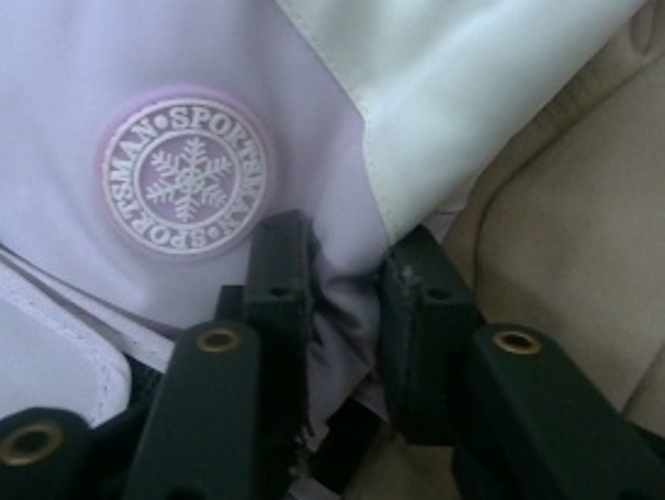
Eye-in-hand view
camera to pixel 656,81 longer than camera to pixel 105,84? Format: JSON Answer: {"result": true}
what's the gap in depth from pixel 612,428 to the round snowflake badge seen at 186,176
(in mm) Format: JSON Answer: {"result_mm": 30}
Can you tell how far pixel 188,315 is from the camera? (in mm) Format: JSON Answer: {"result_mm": 93}
